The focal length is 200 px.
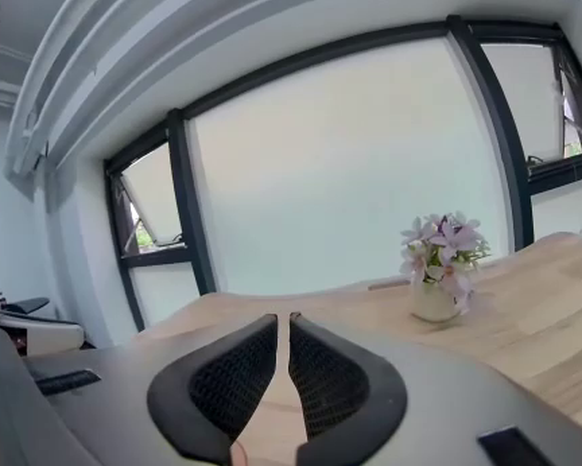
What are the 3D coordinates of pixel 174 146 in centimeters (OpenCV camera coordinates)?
(-68.0, -49.6, 101.0)

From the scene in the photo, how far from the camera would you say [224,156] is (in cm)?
103.3

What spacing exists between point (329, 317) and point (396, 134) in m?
0.803

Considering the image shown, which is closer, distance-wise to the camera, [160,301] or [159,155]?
[159,155]

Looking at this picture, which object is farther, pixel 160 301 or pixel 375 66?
pixel 160 301

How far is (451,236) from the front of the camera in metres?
0.284

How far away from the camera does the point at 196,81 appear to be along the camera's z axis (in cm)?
80.5

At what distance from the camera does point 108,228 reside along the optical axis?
50.46 inches

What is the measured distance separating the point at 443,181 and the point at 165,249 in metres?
1.564

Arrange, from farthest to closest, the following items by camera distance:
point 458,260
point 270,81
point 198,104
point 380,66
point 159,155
point 159,155 > point 198,104 > point 270,81 > point 380,66 > point 458,260

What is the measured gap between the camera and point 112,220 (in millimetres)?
1310

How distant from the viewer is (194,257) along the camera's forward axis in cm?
106.5

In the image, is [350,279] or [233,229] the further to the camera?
[233,229]

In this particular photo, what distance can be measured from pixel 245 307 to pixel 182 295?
2.800ft

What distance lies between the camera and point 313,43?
0.727 m

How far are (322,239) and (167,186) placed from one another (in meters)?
1.096

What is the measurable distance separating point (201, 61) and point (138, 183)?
43.76 inches

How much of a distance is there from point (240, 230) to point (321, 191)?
0.475 m

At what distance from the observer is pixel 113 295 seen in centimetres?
124.9

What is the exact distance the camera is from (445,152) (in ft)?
2.415

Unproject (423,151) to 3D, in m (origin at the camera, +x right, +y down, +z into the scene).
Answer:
(0.589, -0.346, 0.763)

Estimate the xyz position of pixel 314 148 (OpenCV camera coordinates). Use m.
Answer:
(0.113, -0.391, 0.894)

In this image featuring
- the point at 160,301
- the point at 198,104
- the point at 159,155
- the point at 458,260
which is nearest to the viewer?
the point at 458,260
